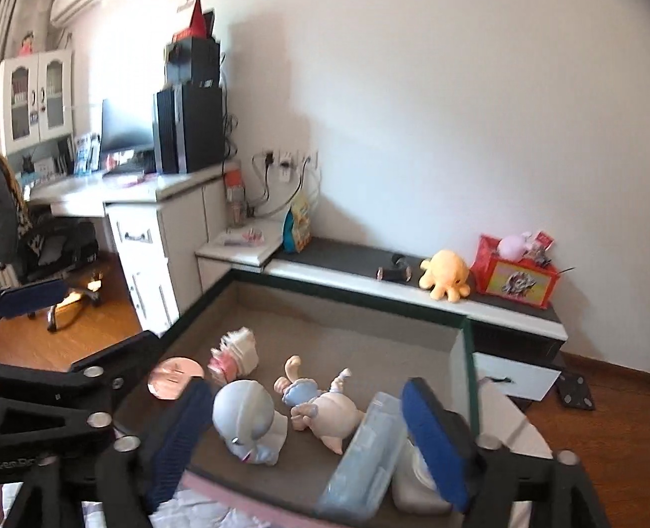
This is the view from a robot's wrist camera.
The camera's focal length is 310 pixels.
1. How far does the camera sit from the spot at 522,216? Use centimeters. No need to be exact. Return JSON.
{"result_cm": 110}
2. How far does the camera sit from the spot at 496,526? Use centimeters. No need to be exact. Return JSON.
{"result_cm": 4}
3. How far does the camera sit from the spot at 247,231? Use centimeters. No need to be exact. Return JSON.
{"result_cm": 126}
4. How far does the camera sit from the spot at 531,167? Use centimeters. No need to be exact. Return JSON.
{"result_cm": 101}
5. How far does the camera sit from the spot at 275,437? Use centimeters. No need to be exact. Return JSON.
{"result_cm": 19}
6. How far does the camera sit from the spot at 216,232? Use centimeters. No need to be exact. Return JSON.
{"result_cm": 126}
